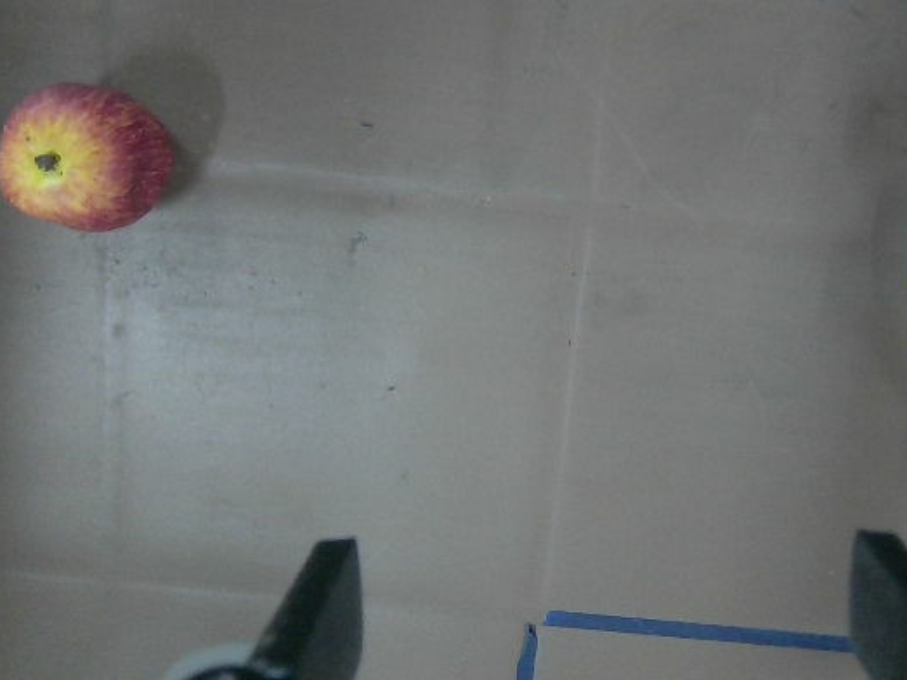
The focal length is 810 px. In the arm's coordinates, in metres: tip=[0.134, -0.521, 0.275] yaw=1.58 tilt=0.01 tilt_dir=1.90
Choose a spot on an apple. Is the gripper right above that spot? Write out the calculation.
Apple: pixel (84, 158)
Going straight down, the gripper lands at: (561, 315)
Offset right in the picture ≈ -0.213 m
Offset up in the picture ≈ 0.086 m
Picture right, in the arm's axes = (cos(yaw), sin(yaw)) = (cos(1.58), sin(1.58)) = (-0.009, 1.000)
Picture up, in the arm's axes = (-sin(yaw), cos(yaw)) = (-1.000, -0.009)
Move = offset right * picture right + offset up * picture up = -0.213 * (-0.009, 1.000) + 0.086 * (-1.000, -0.009) = (-0.084, -0.214) m
New position = tip + move = (0.134, -0.521) + (-0.084, -0.214) = (0.050, -0.735) m
Distance to move = sqrt((-0.084)^2 + (-0.214)^2) = 0.230 m
Lined up (within 0.02 m)? 0.230 >= 0.02, so no
